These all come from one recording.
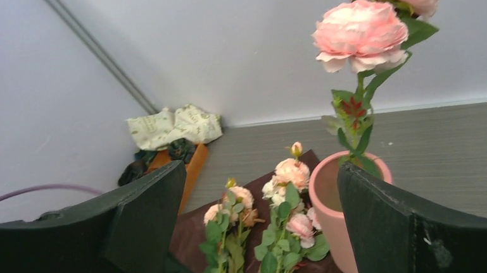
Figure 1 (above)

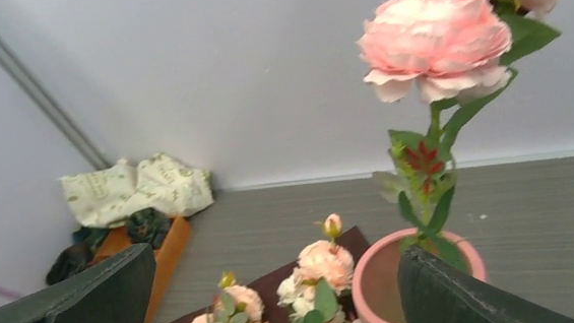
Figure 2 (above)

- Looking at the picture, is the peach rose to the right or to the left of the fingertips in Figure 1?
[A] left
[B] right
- B
